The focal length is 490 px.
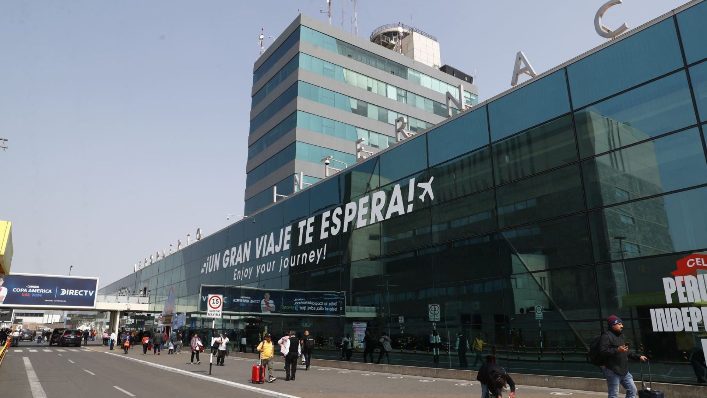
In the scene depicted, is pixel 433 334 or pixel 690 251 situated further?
pixel 433 334

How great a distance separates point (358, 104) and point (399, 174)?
26.5m

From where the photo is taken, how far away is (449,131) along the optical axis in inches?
830

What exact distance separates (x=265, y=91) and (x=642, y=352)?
44778 millimetres

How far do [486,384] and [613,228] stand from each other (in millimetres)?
8642

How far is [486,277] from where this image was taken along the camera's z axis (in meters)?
18.2

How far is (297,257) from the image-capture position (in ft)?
100

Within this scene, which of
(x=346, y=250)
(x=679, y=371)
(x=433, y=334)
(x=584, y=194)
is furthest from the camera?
(x=346, y=250)

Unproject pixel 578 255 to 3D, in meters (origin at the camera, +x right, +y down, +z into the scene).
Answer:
(7.11, 1.79, 15.51)

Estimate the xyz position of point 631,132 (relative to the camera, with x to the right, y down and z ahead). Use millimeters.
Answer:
(8419, -2003, 14875)

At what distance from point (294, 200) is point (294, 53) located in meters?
19.8

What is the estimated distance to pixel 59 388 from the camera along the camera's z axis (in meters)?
15.0

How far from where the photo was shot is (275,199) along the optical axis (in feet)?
125

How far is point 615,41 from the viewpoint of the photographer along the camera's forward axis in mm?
15602

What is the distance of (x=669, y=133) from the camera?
45.9ft

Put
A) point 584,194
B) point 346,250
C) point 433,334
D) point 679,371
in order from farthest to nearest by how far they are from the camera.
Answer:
point 346,250, point 433,334, point 584,194, point 679,371

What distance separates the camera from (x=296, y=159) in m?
43.4

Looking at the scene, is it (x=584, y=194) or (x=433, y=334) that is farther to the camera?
(x=433, y=334)

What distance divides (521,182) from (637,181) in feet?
12.7

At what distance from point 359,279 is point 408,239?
432cm

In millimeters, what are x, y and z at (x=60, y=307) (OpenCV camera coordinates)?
(-30902, 11426, 51719)

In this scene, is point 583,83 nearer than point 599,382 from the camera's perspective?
No

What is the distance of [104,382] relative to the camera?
1697cm
